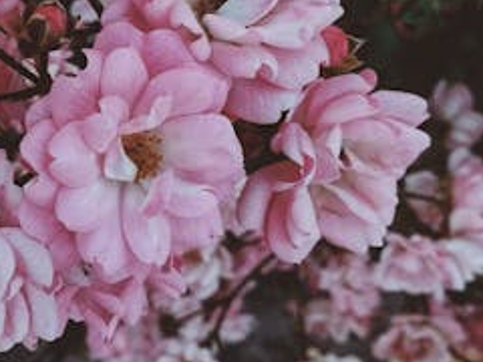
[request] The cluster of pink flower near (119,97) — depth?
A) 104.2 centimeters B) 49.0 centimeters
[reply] B
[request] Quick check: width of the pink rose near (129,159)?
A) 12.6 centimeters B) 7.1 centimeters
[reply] B
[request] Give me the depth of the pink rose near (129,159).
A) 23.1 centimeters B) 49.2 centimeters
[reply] B
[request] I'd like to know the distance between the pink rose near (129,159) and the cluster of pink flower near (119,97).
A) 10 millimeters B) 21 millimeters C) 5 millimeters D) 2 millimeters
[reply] B
